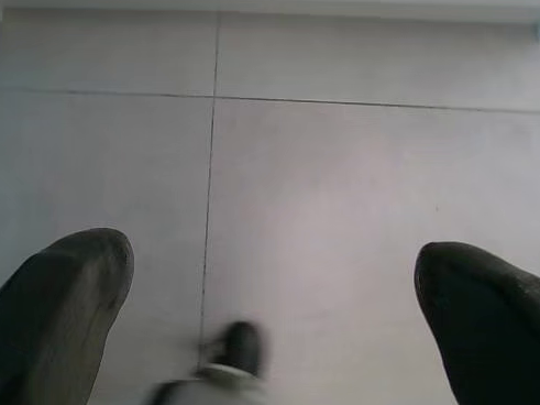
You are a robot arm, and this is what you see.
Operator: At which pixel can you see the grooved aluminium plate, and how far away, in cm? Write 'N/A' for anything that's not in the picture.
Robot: N/A
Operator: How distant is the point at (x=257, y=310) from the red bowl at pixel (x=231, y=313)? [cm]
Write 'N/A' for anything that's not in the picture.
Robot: N/A
Operator: Could you tell me how far apart the point at (x=481, y=327) and the point at (x=455, y=139) really are? [cm]
Robot: 66.7
